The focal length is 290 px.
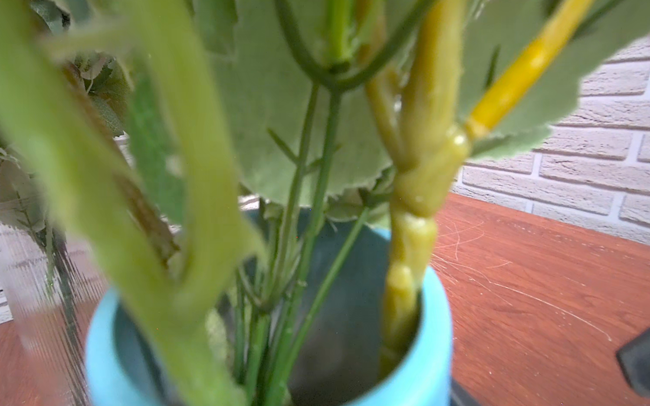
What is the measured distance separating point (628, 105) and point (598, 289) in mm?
293

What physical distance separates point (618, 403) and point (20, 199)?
1.679 ft

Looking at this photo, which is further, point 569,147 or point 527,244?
point 569,147

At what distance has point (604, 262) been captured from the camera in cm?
47.7

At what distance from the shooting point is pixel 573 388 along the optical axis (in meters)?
0.294

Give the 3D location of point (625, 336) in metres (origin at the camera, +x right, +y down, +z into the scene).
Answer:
(0.312, 0.131, 0.353)

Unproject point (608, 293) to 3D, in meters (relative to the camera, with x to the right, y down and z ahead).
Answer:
(0.348, 0.105, 0.414)

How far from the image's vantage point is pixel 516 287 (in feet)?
1.389

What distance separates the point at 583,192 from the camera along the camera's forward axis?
1.932ft

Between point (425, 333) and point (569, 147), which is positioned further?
point (569, 147)

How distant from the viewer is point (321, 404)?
10.6 cm

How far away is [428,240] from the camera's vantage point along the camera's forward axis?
0.075 metres

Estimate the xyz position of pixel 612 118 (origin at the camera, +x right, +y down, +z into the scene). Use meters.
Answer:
(0.457, -0.129, 0.538)

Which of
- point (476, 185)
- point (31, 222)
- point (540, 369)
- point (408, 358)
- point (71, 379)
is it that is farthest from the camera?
point (476, 185)

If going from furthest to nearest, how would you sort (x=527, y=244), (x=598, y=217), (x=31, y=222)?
(x=598, y=217) → (x=527, y=244) → (x=31, y=222)

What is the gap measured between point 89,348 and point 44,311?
247 mm

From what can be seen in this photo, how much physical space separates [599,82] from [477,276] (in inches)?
14.91

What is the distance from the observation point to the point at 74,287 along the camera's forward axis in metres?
0.232

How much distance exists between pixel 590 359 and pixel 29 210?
0.521 m

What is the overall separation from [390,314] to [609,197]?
0.668m

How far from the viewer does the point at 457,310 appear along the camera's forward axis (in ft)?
1.250

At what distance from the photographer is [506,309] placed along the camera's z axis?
1.266ft

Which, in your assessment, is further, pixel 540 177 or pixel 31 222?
pixel 540 177
